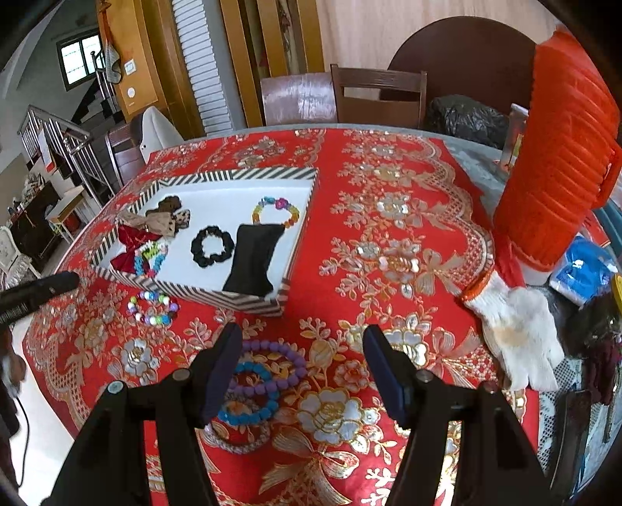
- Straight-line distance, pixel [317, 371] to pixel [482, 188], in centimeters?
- 40.5 centimeters
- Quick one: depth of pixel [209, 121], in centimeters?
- 107.1 centimeters
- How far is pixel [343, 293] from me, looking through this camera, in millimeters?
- 234 millimeters
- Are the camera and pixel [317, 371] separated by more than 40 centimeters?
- no
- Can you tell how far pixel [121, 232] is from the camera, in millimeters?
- 289 millimeters
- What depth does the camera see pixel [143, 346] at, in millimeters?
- 214 millimeters
